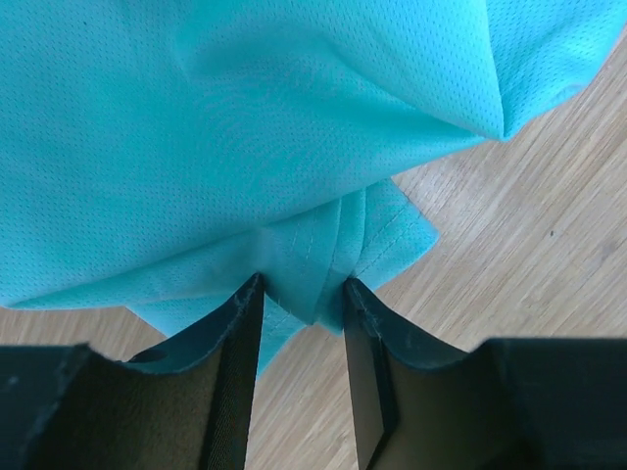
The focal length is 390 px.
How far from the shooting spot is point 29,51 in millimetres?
110

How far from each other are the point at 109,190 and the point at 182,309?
0.05 meters

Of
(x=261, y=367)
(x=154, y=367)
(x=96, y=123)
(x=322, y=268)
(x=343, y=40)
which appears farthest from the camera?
(x=261, y=367)

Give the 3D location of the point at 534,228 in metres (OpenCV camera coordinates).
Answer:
(0.084, -0.003, 0.147)

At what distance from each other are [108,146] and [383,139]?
0.282 ft

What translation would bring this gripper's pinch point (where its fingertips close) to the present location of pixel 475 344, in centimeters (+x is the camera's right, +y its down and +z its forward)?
(7.3, 2.8, 1.6)

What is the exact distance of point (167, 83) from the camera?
11.5 cm

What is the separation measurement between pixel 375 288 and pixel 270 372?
62mm

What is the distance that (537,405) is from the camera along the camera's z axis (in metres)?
0.03

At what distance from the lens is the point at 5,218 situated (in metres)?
0.12

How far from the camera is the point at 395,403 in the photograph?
0.214 ft

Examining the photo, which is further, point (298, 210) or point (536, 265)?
point (536, 265)

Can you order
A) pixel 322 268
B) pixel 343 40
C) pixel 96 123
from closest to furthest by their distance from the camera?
pixel 343 40 < pixel 96 123 < pixel 322 268

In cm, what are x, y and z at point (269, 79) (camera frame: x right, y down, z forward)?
(-1.3, -4.6, 11.3)

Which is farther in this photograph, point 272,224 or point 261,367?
point 261,367

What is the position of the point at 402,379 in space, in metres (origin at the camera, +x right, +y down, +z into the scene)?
(0.014, 0.022, 0.060)

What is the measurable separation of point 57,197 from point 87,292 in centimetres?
3.4

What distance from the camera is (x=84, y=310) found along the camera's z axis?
0.16 meters

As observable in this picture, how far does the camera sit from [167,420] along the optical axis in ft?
0.18

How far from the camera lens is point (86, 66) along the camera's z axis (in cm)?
11.3

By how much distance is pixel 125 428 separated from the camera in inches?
1.73

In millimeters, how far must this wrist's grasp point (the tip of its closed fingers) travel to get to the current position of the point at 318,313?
14

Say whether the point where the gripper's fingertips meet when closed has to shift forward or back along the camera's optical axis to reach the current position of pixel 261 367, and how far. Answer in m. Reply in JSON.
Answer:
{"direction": "forward", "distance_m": 0.019}

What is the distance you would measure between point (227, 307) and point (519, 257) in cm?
11.4

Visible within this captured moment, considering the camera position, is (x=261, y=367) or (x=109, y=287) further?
(x=261, y=367)

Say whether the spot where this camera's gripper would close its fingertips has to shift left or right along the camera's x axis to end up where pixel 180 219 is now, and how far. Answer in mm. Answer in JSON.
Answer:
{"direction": "left", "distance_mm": 40}

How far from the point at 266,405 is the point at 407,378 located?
139mm
